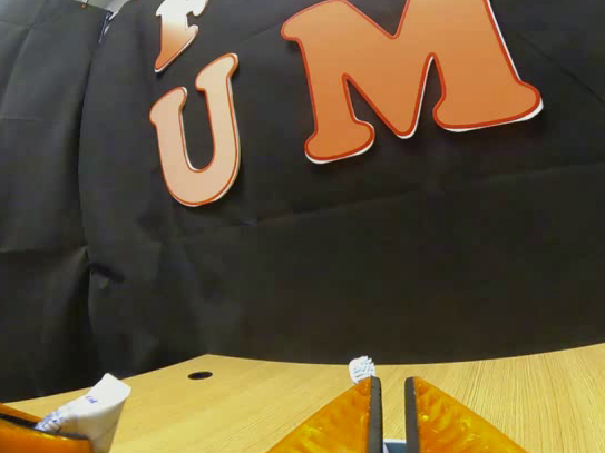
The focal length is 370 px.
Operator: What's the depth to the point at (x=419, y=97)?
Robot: 45 cm
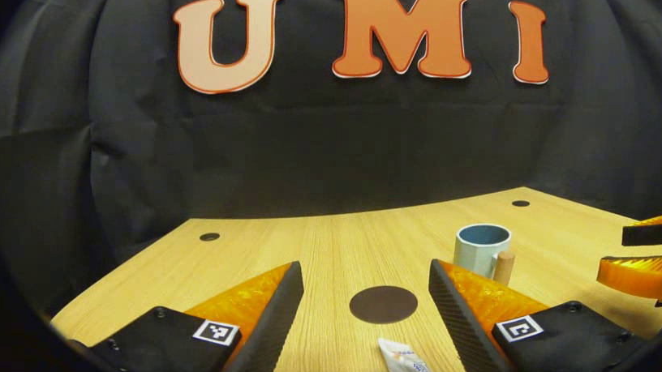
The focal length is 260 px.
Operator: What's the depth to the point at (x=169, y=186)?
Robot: 69 cm
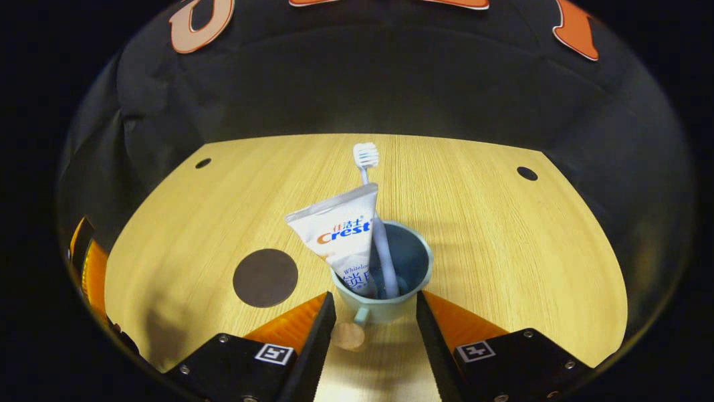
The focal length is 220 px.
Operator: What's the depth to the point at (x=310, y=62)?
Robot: 36 cm
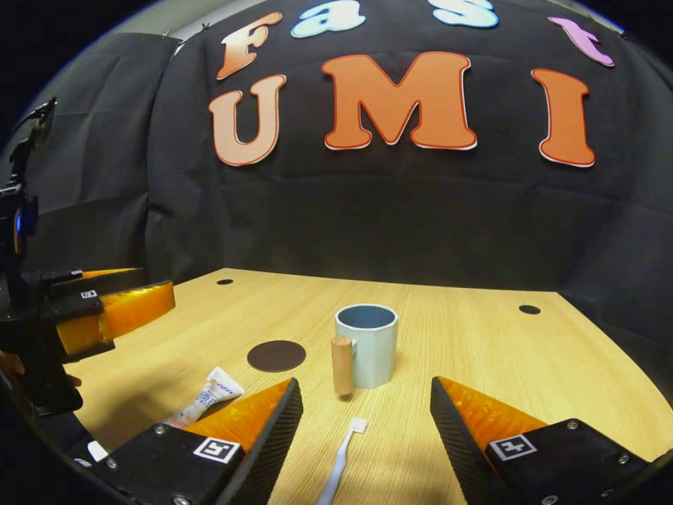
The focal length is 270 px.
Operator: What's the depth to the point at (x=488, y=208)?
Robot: 53 cm
